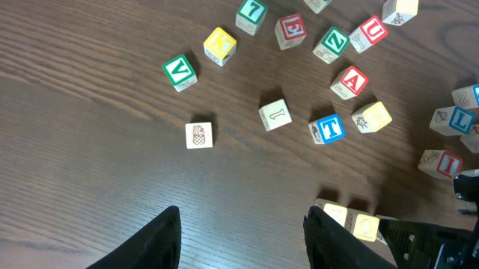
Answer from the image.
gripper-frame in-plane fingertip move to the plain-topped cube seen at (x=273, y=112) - right 4.0 centimeters, then down 3.4 centimeters
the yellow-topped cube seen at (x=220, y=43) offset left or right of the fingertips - left 2.5 centimeters
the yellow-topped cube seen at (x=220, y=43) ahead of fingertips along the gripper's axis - 24.4 centimeters
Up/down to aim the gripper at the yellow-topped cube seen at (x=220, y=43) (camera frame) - up
